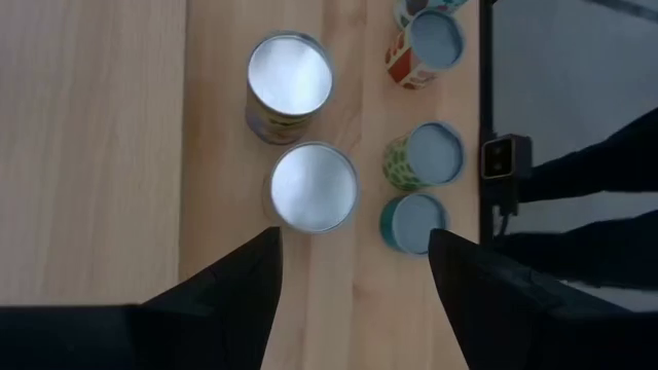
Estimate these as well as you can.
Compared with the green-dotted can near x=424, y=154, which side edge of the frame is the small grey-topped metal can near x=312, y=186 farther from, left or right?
Right
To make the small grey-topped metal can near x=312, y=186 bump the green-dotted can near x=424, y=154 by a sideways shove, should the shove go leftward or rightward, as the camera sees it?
Rightward
